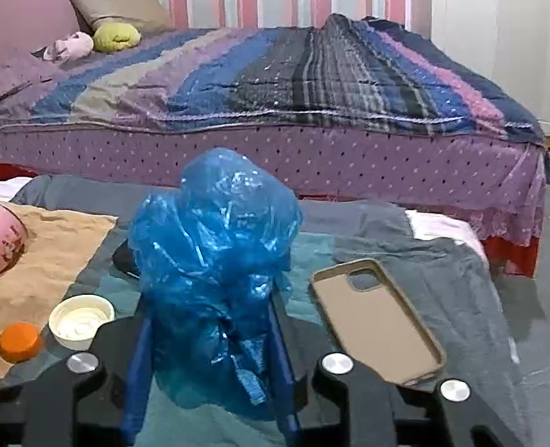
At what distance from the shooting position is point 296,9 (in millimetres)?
2458

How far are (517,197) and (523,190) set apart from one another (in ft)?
0.079

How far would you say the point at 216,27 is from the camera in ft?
8.505

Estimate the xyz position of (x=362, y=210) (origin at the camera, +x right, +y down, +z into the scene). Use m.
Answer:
(0.106, -0.014, 0.473)

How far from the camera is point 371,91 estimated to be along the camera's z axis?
3.049 ft

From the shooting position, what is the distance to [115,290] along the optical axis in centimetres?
36.3

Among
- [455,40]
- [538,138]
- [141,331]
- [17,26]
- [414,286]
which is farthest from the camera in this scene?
[455,40]

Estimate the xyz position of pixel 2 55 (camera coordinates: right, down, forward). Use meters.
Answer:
(-1.324, -0.823, 1.494)

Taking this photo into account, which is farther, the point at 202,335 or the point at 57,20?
the point at 57,20

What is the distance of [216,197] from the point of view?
0.104 meters

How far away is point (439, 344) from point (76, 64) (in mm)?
1666

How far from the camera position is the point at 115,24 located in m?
1.780

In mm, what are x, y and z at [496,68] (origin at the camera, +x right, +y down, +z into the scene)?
(1304, -827, 1894)

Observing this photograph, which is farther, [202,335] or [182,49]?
[182,49]

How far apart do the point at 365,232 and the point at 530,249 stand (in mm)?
724

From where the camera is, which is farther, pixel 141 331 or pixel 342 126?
pixel 342 126

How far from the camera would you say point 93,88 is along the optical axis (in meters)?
1.042

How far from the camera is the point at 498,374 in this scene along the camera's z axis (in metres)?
0.269

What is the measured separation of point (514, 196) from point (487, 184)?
0.277 feet

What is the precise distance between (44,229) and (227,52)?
1.222 meters

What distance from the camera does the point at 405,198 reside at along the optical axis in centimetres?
90.6

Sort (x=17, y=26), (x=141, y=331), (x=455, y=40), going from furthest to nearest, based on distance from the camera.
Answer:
(x=455, y=40) → (x=17, y=26) → (x=141, y=331)
